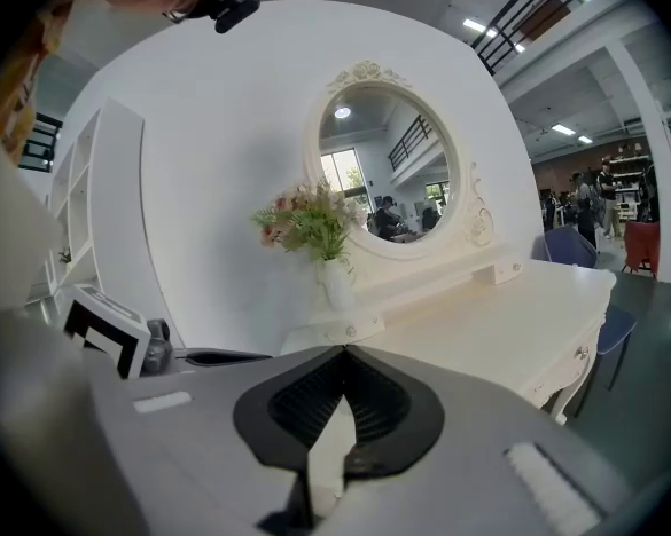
Prompt: If you measured straight from pixel (x=274, y=117) to pixel (x=471, y=341) with a ruler, what would you get, in m?
Response: 0.832

Prompt: i need the depth for pixel (x=471, y=341)
[m]
Response: 0.277

Prompt: From this vantage point, how far off is pixel (x=497, y=351), in m?
Response: 0.225

Prompt: distance camera pixel (x=216, y=332)
[m]
Response: 0.562

Prompt: Looking at this photo, what's the depth of pixel (x=274, y=117), in m?
Response: 0.452

